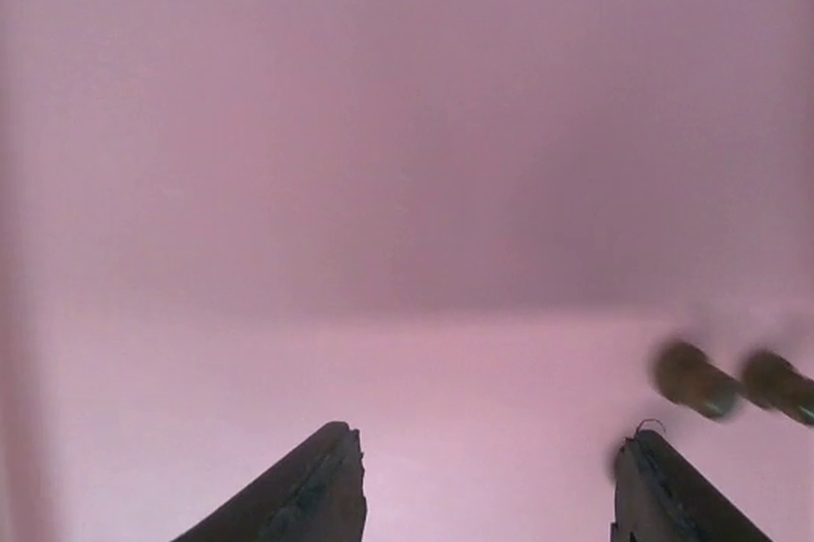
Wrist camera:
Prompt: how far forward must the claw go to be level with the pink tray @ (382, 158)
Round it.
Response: Around 8 cm

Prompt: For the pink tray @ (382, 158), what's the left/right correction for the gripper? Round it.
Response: Left by 3 cm

